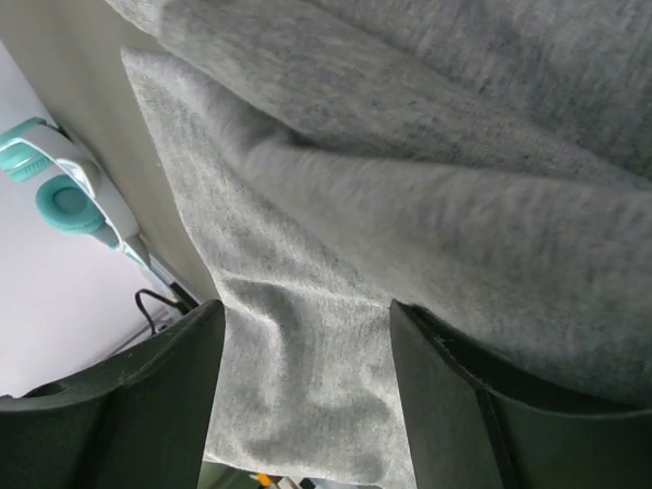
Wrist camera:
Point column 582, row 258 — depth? Looks like 0.073 m.
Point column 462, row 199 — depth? Looks like 0.085 m.
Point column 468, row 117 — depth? Looks like 0.084 m.
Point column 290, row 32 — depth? Looks like 0.093 m.
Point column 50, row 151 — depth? Looks like 0.442 m.
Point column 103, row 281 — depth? Looks like 0.755 m.
